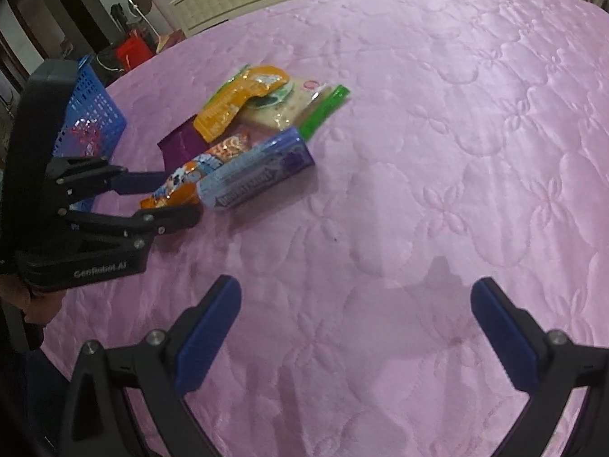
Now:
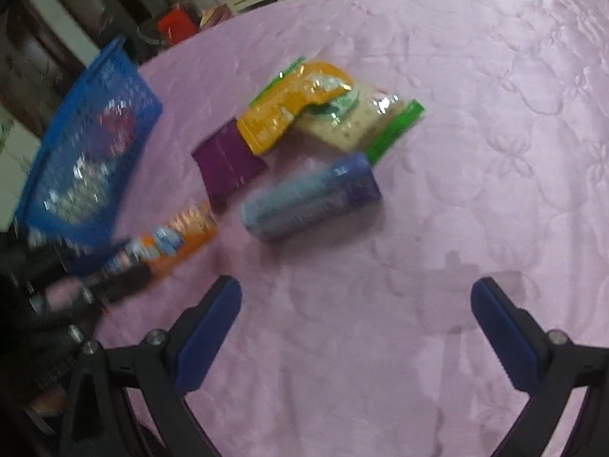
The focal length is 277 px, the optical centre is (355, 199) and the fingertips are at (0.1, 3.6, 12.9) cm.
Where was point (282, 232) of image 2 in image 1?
[231, 200]
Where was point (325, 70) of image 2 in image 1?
[266, 71]
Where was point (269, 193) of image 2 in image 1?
[219, 168]
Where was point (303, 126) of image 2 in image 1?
[248, 116]
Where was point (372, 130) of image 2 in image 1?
[304, 112]
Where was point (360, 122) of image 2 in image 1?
[294, 107]
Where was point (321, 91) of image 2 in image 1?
[262, 86]
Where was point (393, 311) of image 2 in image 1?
[332, 256]
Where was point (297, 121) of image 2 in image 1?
[242, 113]
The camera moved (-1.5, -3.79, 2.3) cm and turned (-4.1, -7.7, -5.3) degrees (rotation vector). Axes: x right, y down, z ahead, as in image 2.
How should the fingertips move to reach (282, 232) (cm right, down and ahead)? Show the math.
Match in image 1: (231, 200)
Lens distortion: small
Corrected for the turn = (231, 200) rotated by (4.1, 7.7, 5.3) degrees = (274, 171)
Shift in y = 171 - 232 = -61 px
Pixels from centre = 171 - 199 = -28 px
Depth = (focal length × move down - pixels from centre × move ahead) / shift = (277 × (-3.79) - (-28) × 2.3) / (-61) = (-1049.83 - (-64.4)) / (-61) = -985.43 / (-61) = 16.2 cm
Right of the camera = (x - centre x) × depth / focal length = (282 - 355) × 16.2 / 277 = -4.3 cm
Down from the camera = (y - centre y) × depth / focal length = (232 - 199) × 16.2 / 277 = 1.9 cm
From the fingertips = (right, down, depth) - fingertips = (-4.3, 1.9, 16.2) - (0.1, 3.6, 12.9) = (-4.4, -1.7, 3.3) cm
Between the fingers? no
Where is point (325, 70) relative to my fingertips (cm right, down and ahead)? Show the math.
Match in image 1: (266, 71)
Lens distortion: too large to triangulate
Depth ≈ 19.9 cm
Right of the camera ≈ -2.4 cm
Down from the camera ≈ -10.1 cm
From the fingertips = (right, down, depth) - fingertips = (-2.4, -10.1, 19.9) - (0.1, 3.6, 12.9) = (-2.5, -13.7, 7.0) cm
Between the fingers? no
